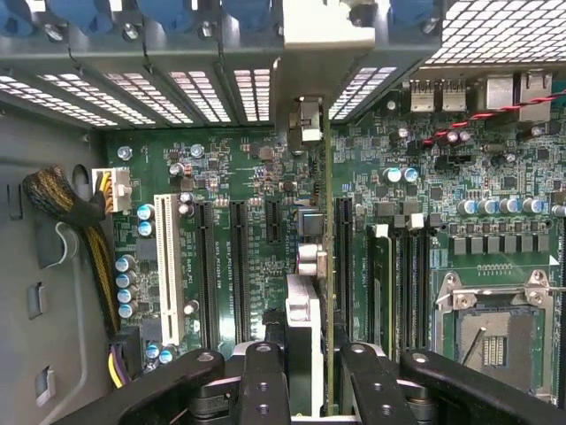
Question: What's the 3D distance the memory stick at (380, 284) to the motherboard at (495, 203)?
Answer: 0.085m

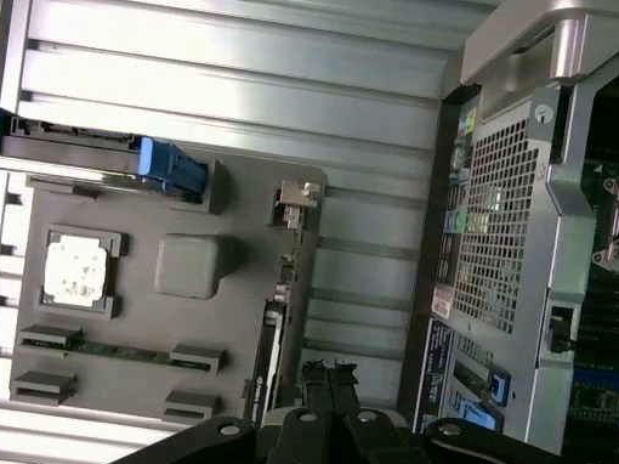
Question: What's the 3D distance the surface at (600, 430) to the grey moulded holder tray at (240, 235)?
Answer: 0.312m

